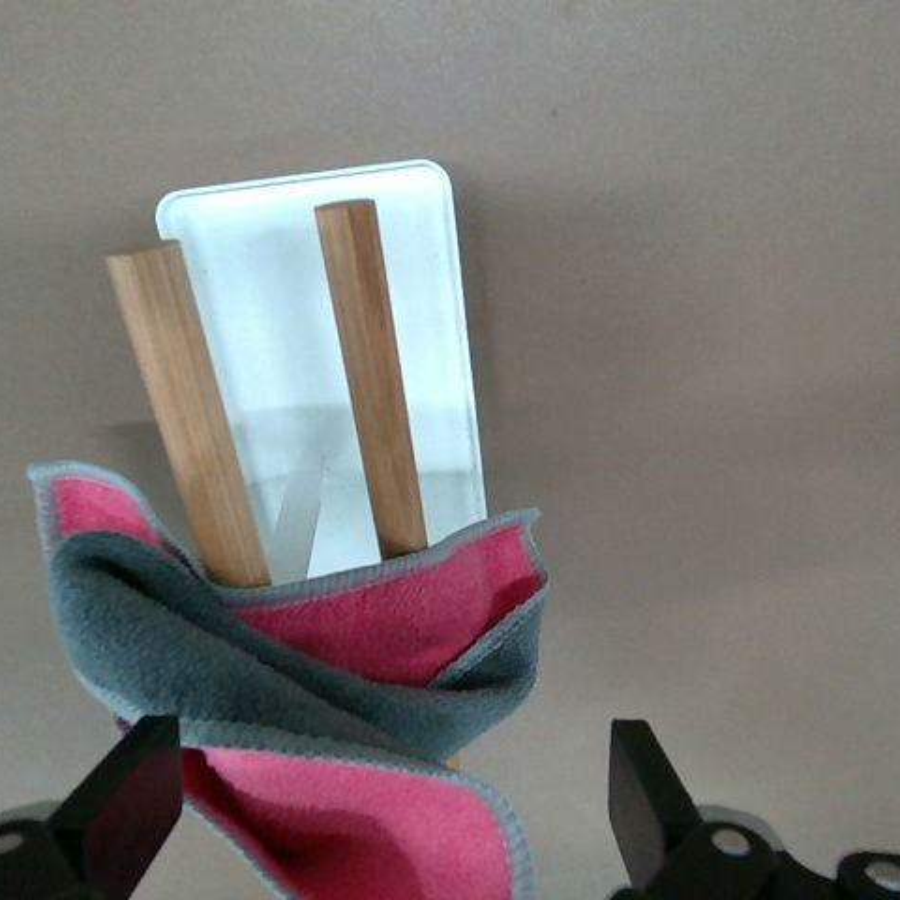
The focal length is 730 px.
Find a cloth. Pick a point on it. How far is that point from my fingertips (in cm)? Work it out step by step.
Where the fingertips would meet: pixel (399, 732), depth: about 16.4 cm
Cloth: pixel (344, 749), depth: about 17.1 cm
Forward = object depth - fingertip depth = 17.1 - 16.4 = 0.7 cm
Right of the fingertips: about -1.3 cm
Down from the fingertips: about 0.7 cm
Straight-line distance = sqrt(forward^2 + right^2 + down^2) = sqrt(0.7^2 + (-1.3)^2 + 0.7^2) = 1.6 cm
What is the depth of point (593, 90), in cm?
25.3
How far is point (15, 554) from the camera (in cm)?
32.4
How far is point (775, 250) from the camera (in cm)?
28.2
